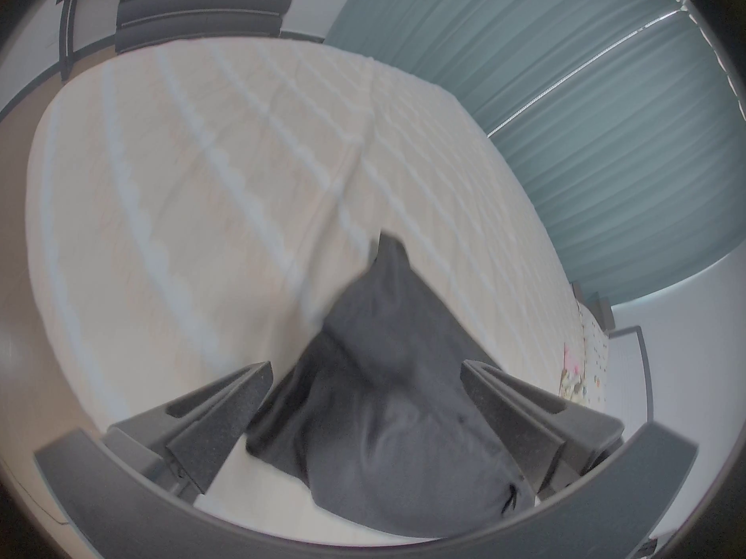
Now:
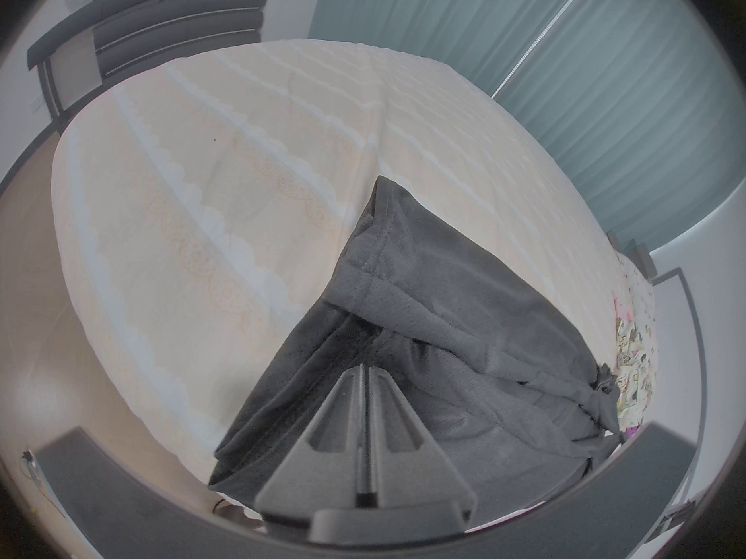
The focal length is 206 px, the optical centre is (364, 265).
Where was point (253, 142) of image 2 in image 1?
[214, 170]
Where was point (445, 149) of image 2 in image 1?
[416, 195]
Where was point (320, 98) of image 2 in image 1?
[300, 121]
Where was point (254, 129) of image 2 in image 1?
[219, 153]
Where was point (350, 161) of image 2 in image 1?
[307, 205]
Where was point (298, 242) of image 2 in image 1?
[234, 292]
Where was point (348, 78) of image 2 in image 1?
[340, 99]
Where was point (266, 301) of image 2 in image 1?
[197, 345]
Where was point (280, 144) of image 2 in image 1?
[241, 176]
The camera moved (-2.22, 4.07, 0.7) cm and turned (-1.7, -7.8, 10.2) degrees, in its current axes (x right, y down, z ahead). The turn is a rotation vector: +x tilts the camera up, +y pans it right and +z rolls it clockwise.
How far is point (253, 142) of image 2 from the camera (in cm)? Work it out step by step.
Same point in image 1: (214, 170)
Lens distortion: too large to triangulate
Depth by eye ≈ 14.1 cm
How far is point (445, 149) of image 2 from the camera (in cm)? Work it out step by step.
Same point in image 1: (416, 195)
Lens distortion: too large to triangulate
Depth by eye ≈ 24.5 cm
